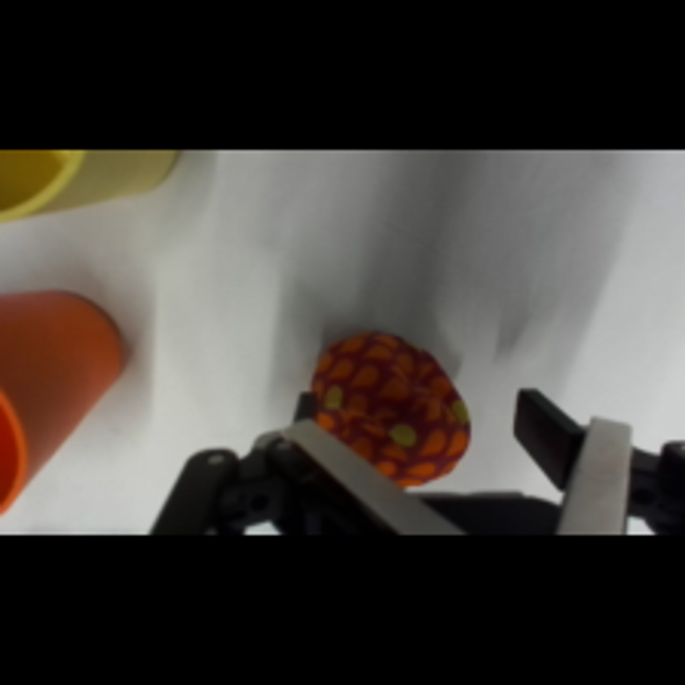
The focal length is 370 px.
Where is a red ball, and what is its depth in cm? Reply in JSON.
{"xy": [389, 405], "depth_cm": 13.9}
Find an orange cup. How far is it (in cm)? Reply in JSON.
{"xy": [47, 380], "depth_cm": 12.4}
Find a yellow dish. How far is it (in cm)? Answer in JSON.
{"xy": [68, 178], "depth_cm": 9.2}
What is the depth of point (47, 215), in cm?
16.4
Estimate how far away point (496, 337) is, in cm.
18.6
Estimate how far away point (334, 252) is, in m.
0.17
